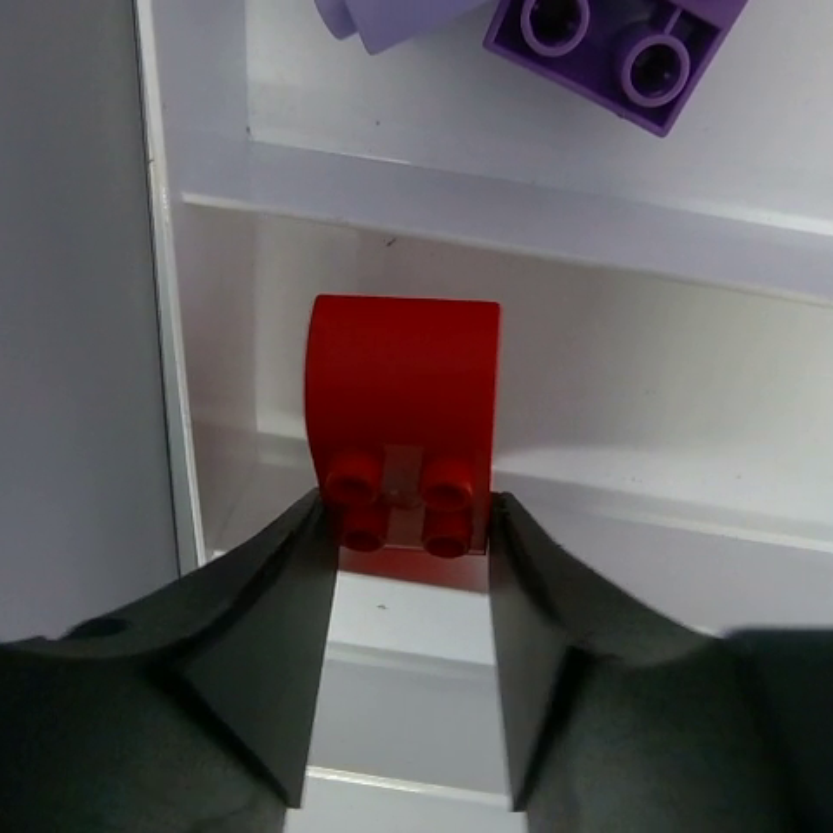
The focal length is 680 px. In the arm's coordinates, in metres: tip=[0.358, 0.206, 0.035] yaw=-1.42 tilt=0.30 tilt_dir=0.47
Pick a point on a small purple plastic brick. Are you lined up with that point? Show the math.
Small purple plastic brick: at (636, 56)
Where the gripper would land: (411, 501)
Offset right in the image ≈ 0.035 m
Offset up in the image ≈ 0.088 m
Image right, in the arm's axes = (cos(yaw), sin(yaw)) = (cos(-1.42), sin(-1.42)) = (0.150, -0.989)
Image up, in the arm's axes = (-sin(yaw), cos(yaw)) = (0.989, 0.150)
Move = offset right × image right + offset up × image up = 0.035 × (0.150, -0.989) + 0.088 × (0.989, 0.150) = (0.092, -0.021) m
Target = tip + move = (0.358, 0.206) + (0.092, -0.021) = (0.450, 0.185) m
Length of the move = √(0.092² + (-0.021)²) = 0.094 m
Lined up (within 0.02 m)? 0.094 ≥ 0.02, so no
